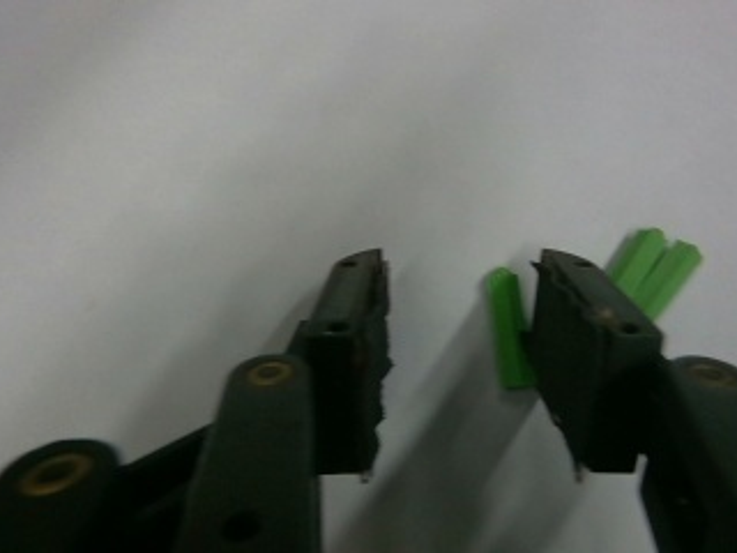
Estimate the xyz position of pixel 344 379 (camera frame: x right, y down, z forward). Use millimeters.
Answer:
(-3, 15, 72)

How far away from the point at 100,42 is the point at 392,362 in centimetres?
11.1

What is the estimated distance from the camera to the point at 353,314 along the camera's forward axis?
0.08 m

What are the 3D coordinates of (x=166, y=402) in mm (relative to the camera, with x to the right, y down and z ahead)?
(-43, 27, 112)

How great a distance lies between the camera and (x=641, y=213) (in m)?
0.11

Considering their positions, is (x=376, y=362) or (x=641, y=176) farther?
(x=641, y=176)

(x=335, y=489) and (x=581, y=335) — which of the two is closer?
(x=581, y=335)

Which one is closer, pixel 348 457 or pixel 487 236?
pixel 348 457

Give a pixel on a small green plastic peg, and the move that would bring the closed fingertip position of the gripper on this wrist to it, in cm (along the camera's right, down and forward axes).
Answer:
[510, 326], offset (1.1, 0.3, -0.5)

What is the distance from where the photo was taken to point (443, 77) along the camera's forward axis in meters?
0.12

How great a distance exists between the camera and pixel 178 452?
0.218ft

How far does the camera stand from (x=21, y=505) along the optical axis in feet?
0.18

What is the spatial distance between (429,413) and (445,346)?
0.58 inches

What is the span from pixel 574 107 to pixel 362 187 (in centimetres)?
5.6

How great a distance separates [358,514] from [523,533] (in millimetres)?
35

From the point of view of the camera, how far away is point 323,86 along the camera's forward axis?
12.6cm

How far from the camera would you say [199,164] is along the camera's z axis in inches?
4.89

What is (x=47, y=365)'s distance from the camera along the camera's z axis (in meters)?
0.12
